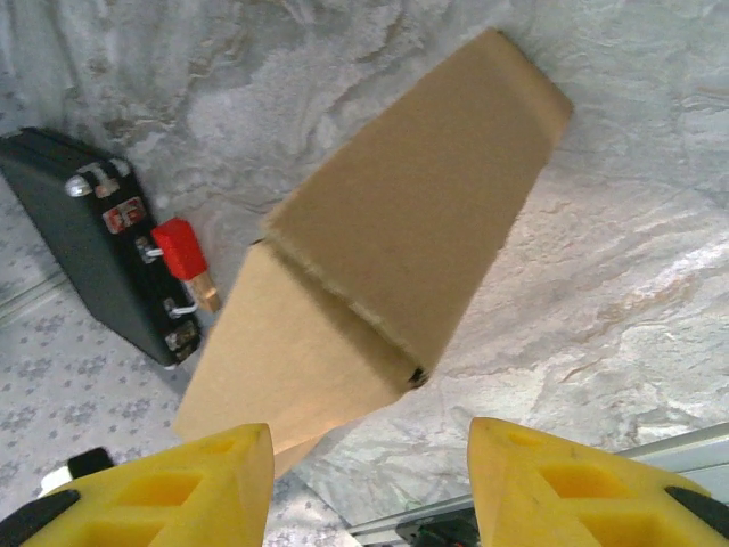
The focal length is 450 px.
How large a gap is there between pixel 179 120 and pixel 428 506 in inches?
19.79

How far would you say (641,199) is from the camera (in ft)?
0.66

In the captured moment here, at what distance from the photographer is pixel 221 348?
0.17 metres

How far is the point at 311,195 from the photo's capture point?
0.11 m

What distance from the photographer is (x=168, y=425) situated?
2.606 feet

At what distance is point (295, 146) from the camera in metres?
0.31

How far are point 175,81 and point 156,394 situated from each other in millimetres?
643

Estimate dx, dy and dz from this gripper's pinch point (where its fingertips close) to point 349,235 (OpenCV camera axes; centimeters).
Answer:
(-0.5, -4.5, 1.7)

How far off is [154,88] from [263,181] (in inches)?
4.94

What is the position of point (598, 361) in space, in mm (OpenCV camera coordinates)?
(141, 53, 268)

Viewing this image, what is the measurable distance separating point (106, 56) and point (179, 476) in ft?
1.41

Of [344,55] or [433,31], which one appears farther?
[344,55]

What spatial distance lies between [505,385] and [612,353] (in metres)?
0.09

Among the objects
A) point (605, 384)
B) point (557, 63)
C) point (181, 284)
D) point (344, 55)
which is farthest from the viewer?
point (181, 284)

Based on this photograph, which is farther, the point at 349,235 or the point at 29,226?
the point at 29,226

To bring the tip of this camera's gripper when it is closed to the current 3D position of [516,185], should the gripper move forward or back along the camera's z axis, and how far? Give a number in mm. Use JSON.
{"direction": "forward", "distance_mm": 49}

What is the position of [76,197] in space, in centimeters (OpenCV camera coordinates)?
(-28.6, -7.6, 43.6)

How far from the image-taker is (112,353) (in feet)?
2.72

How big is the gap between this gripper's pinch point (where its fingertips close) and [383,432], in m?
0.42

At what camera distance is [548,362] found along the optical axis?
293 mm

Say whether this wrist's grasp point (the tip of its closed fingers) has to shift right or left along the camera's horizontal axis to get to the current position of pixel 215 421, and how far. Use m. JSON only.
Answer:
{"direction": "left", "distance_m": 0.078}

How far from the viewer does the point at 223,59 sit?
304mm

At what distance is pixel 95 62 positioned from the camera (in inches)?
15.70

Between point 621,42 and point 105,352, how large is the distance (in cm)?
90.8

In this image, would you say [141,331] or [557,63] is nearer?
[557,63]

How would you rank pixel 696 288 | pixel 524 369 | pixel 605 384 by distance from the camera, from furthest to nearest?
1. pixel 524 369
2. pixel 605 384
3. pixel 696 288

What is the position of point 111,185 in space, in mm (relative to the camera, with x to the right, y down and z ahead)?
(-262, -91, 453)
